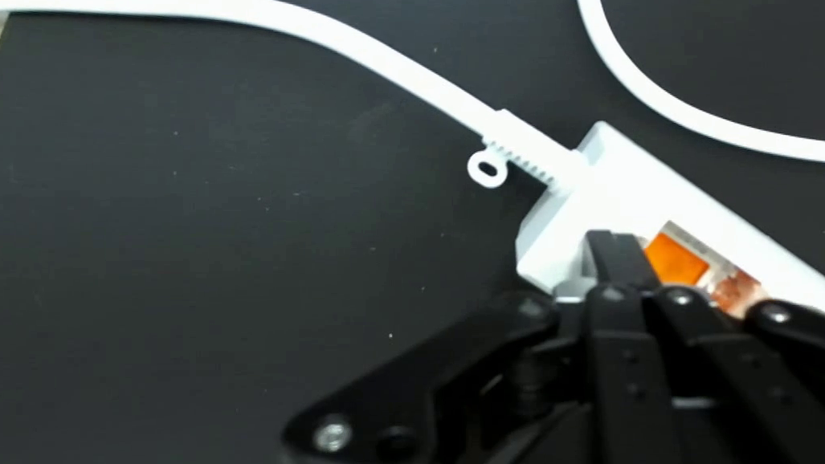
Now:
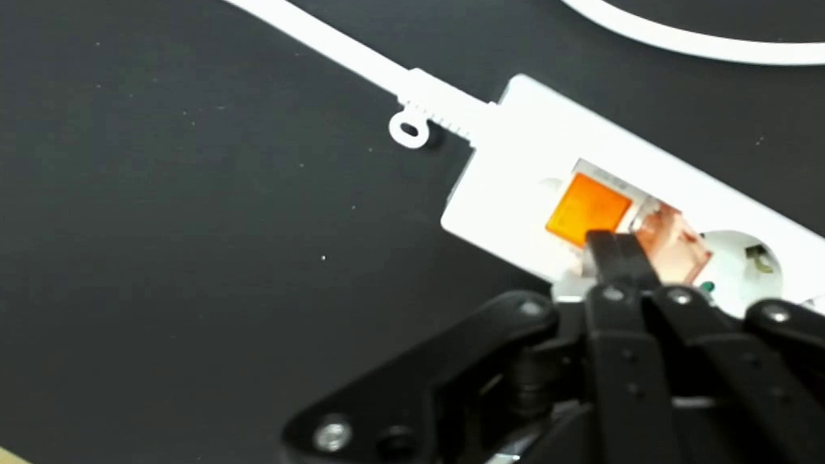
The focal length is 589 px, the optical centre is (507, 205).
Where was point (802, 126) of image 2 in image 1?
out of view
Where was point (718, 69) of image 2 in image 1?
[782, 164]
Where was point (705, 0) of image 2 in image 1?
[772, 100]
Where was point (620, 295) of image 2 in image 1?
on the gripper
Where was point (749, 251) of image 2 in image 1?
hidden
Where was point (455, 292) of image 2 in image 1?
hidden
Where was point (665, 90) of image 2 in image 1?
[729, 182]
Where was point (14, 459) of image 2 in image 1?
out of view
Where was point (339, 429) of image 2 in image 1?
on the gripper
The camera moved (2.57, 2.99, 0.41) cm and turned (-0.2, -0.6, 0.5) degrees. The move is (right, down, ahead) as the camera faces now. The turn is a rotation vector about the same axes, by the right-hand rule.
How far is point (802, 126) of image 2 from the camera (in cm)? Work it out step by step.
Same point in image 1: out of view, so can't triangulate
Depth by eye ≈ 20.1 cm
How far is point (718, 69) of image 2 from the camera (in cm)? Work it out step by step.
Same point in image 1: (782, 164)
Lens distortion: small
With the camera's turn undone = (782, 164) rotated by (0.2, 0.6, -0.5) degrees = (789, 159)
Parallax in y = 159 - 69 = 90 px
Pixels from centre = 159 - 205 = -46 px
Depth = (focal length × move down - pixels from centre × move ahead) / parallax = (589 × 2.99 - (-46) × 0.41) / 90 = (1761.11 - (-18.86)) / 90 = 1779.97 / 90 = 19.8 cm
